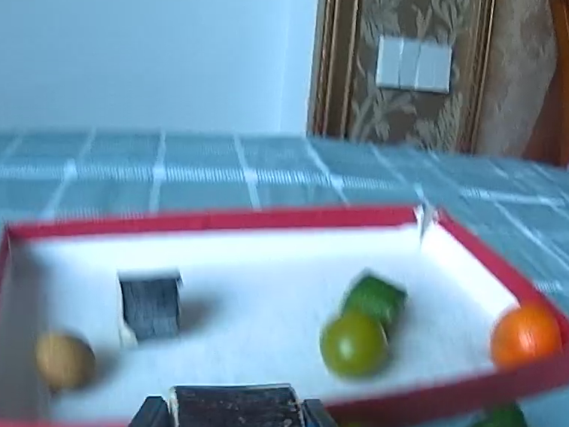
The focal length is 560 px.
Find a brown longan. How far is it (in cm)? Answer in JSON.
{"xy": [64, 360], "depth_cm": 23.7}
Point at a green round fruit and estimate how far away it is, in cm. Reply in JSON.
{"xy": [354, 344], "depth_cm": 26.2}
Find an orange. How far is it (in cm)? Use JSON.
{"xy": [524, 333], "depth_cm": 26.5}
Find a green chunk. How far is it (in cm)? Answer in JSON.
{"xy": [374, 297], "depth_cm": 29.8}
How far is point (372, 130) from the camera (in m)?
0.951
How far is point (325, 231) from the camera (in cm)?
39.4
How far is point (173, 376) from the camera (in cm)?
26.7
